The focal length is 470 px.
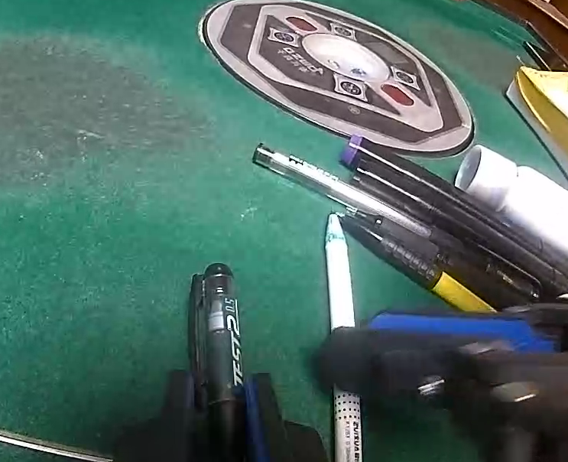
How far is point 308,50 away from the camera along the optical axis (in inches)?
11.68

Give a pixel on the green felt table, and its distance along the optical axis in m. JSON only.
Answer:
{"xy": [7, 102], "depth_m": 0.183}

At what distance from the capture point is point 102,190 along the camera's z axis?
0.166 m

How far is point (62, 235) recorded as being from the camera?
14.7 centimetres

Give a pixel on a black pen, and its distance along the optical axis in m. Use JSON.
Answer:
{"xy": [221, 331], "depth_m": 0.129}

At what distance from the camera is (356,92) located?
27.5 cm

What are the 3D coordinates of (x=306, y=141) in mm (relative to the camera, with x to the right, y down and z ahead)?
(11, -43, 224)

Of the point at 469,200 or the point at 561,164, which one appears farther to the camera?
the point at 561,164

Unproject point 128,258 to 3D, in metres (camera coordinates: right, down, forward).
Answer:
(-0.051, 0.009, 0.150)

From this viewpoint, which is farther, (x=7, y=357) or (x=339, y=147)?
(x=339, y=147)

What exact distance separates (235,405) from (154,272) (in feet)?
0.185

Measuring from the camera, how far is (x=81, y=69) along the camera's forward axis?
21.3 centimetres

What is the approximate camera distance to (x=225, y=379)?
11.9 centimetres

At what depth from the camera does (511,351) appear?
0.305ft

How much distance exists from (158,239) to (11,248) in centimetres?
5.2

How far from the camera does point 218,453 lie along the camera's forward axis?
107 millimetres

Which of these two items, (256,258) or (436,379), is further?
(256,258)

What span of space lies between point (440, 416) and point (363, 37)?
0.956ft
